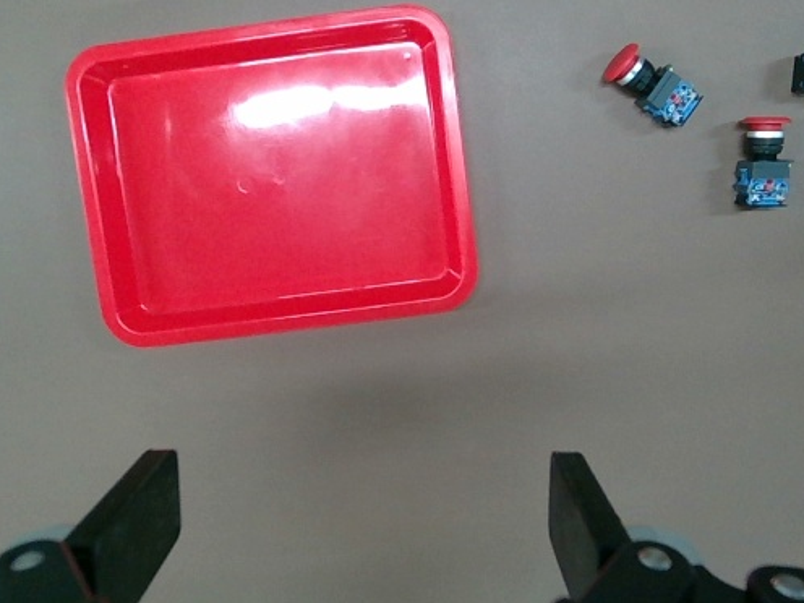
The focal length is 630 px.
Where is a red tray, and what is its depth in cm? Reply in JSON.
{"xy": [263, 29], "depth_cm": 52.7}
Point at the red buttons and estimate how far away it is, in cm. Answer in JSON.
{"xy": [654, 83], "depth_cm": 53.4}
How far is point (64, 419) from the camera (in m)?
0.585
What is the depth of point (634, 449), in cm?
58.6
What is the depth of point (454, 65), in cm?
55.6
